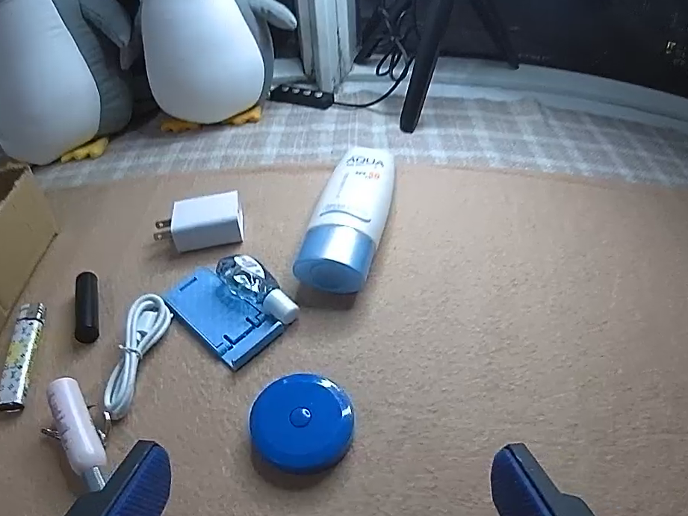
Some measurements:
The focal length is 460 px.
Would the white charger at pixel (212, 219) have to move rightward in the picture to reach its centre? yes
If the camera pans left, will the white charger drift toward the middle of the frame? yes
